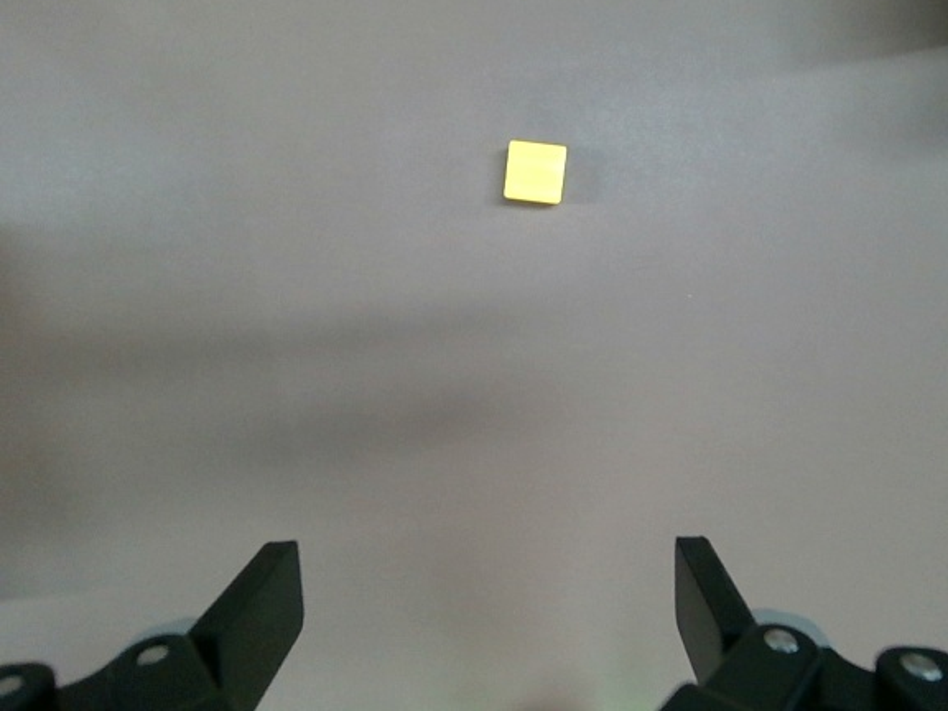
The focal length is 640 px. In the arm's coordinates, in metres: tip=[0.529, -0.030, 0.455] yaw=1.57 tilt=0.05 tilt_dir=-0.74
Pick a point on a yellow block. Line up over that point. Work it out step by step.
Yellow block: pixel (532, 175)
Where the gripper would land: (529, 310)
Offset right in the picture ~ 0.006 m
Offset up in the picture ~ 0.123 m
Picture right, in the arm's axes = (cos(yaw), sin(yaw)) = (cos(1.57), sin(1.57)) = (0.001, 1.000)
Picture up, in the arm's axes = (-sin(yaw), cos(yaw)) = (-1.000, 0.001)
Move = offset right * picture right + offset up * picture up = 0.006 * (0.001, 1.000) + 0.123 * (-1.000, 0.001) = (-0.123, 0.006) m
Target = tip + move = (0.529, -0.030) + (-0.123, 0.006) = (0.406, -0.024) m
Distance to move = sqrt((-0.123)**2 + 0.006**2) = 0.123 m
Lined up already (within 0.02 m)? 0.123 >= 0.02, so no
